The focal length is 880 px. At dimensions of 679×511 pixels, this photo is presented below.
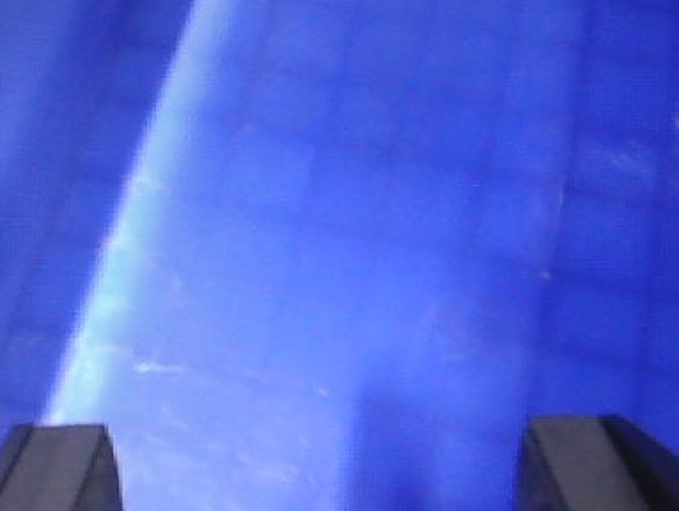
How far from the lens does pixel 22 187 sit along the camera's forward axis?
29.9 centimetres

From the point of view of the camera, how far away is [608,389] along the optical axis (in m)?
0.310

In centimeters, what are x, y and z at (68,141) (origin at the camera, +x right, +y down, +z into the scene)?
(-10.2, -4.3, 32.6)

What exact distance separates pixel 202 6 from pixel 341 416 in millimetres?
182

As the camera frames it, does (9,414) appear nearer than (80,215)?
Yes

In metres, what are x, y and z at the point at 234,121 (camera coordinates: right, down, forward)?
(-0.042, -0.054, 0.347)

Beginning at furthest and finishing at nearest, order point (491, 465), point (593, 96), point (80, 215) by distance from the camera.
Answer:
1. point (593, 96)
2. point (80, 215)
3. point (491, 465)

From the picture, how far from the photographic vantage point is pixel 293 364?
1.018 feet

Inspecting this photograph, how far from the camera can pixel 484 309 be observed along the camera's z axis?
1.049 ft

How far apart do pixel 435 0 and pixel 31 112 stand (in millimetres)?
175

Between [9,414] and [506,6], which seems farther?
[506,6]

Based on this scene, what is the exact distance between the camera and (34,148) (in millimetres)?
301

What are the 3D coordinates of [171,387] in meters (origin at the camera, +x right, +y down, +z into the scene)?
(-0.059, 0.046, 0.306)

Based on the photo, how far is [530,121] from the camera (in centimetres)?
35.0

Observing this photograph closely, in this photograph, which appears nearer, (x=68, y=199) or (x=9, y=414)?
(x=9, y=414)

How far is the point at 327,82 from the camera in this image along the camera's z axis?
1.165ft

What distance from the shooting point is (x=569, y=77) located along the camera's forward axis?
358mm

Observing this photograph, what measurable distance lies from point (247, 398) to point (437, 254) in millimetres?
88

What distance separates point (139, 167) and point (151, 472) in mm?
116

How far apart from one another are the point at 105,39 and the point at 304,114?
0.084 metres

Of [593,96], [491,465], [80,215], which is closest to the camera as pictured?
[491,465]

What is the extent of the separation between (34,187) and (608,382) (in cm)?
21.3

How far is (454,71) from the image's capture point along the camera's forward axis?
358 mm
